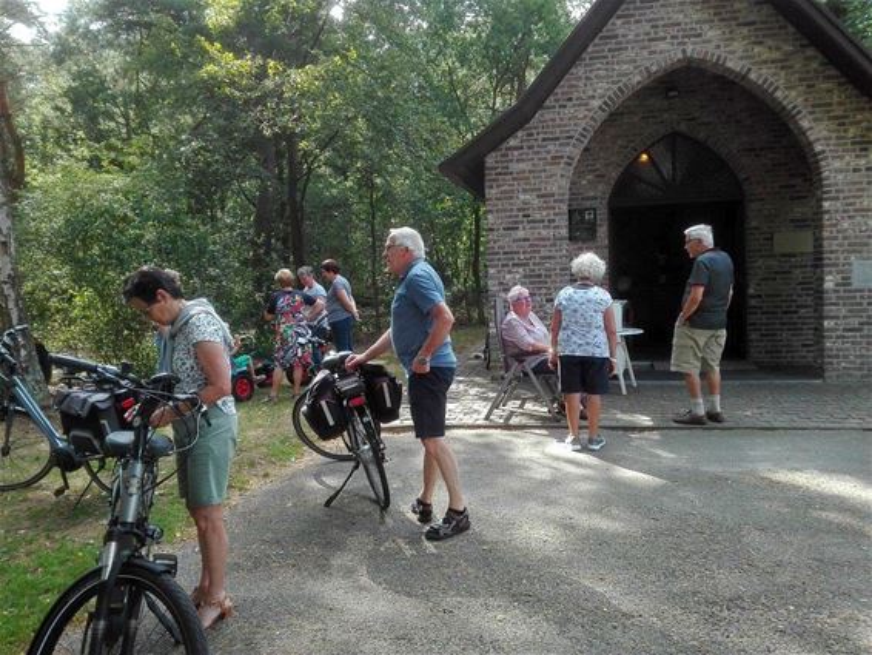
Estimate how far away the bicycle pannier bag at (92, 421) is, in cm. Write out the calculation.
Opposite edges: (60, 422), (122, 423)
Physical size: about 23.7 cm
Apparent size = sqrt((122 - 60)^2 + (423 - 422)^2) = 62 px
Focal length: about 740 px
Depth = focal length * physical size / apparent size = 740 * 23.7 / 62 = 282.9 cm
